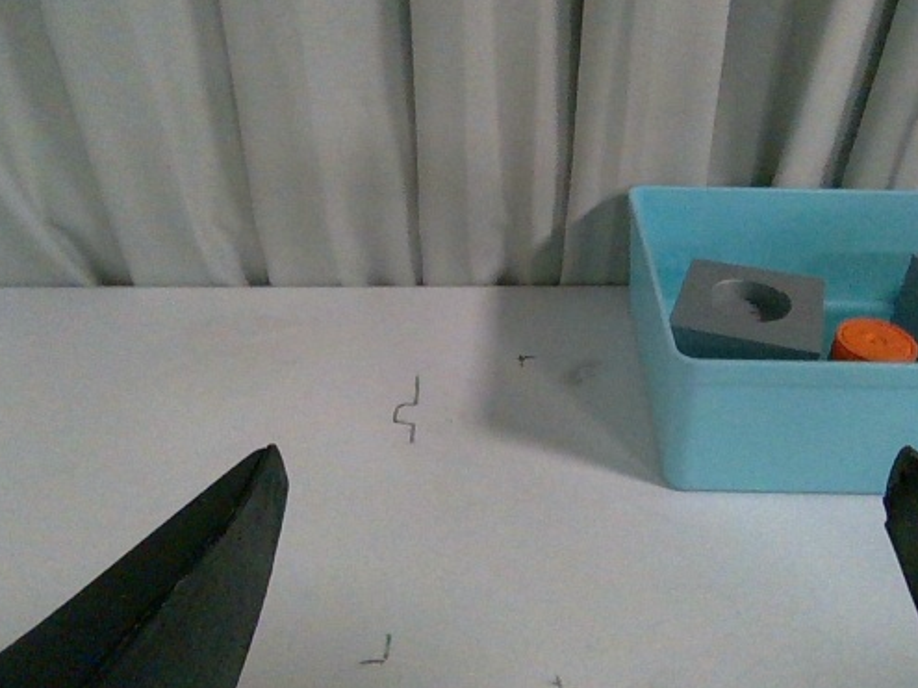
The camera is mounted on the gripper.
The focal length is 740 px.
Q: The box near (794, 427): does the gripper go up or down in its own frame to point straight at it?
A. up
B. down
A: B. down
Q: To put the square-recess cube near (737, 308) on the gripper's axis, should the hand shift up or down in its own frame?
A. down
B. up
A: A. down
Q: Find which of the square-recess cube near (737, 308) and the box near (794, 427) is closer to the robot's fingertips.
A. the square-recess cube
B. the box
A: B. the box
